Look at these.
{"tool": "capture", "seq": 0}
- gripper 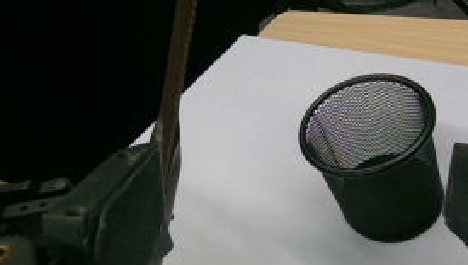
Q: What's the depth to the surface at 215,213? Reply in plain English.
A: It's 38.0 centimeters away.
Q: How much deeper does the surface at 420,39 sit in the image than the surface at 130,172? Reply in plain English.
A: 35.4 centimeters farther.
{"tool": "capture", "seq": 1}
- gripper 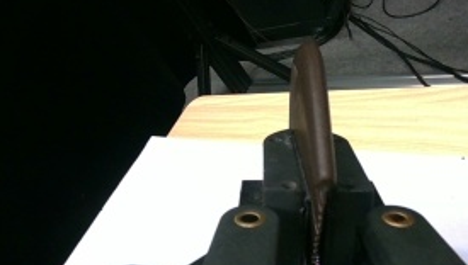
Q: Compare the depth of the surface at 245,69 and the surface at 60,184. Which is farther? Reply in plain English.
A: the surface at 245,69
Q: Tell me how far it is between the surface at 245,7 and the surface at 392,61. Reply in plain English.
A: Around 64.9 centimeters.
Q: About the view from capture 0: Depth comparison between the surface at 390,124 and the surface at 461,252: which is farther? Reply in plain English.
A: The surface at 390,124 is further away.
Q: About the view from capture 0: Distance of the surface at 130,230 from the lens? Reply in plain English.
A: The surface at 130,230 sits about 7.7 centimeters away.
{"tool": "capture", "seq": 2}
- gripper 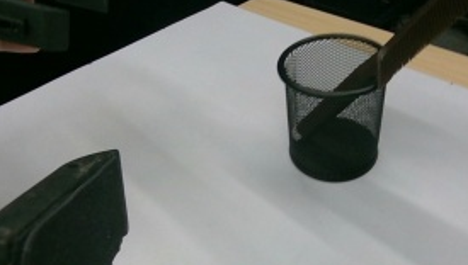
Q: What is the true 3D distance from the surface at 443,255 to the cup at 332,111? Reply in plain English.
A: I get 13.2 centimeters.
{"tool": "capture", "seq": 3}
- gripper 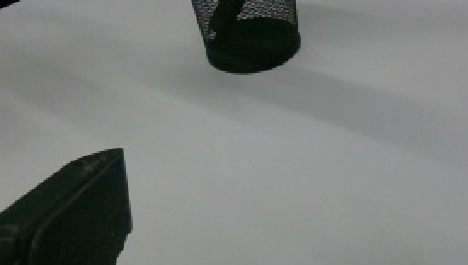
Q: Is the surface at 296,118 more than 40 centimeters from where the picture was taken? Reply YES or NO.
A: NO
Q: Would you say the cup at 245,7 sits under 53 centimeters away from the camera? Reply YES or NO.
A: YES
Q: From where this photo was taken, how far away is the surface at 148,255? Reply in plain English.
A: Somewhere near 19.7 centimeters.
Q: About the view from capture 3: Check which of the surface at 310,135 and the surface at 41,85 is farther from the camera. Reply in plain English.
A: The more distant is the surface at 41,85.
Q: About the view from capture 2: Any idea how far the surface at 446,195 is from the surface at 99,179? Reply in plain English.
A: Around 29.4 centimeters.
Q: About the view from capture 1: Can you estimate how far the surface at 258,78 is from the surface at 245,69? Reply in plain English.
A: Best guess: 7.7 centimeters.
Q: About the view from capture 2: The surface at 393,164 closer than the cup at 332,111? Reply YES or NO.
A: NO
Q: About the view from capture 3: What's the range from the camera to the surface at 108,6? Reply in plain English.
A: It's about 45.1 centimeters away.
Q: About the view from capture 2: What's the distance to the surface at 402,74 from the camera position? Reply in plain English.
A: Roughly 41.6 centimeters from the viewpoint.
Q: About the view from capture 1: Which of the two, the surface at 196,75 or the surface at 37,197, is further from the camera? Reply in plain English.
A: Looks like the surface at 196,75.
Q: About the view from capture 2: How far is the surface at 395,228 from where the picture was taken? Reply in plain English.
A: The depth is 27.4 centimeters.
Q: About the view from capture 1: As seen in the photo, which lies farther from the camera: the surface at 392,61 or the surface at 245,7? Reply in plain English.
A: The farther one is the surface at 245,7.
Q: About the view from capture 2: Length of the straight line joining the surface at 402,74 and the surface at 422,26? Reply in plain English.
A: It's about 20.3 centimeters.
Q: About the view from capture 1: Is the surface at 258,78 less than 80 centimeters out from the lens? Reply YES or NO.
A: NO
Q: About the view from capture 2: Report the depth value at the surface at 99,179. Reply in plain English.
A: It's 7.8 centimeters away.
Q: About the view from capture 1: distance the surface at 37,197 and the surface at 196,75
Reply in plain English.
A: ~79.2 centimeters
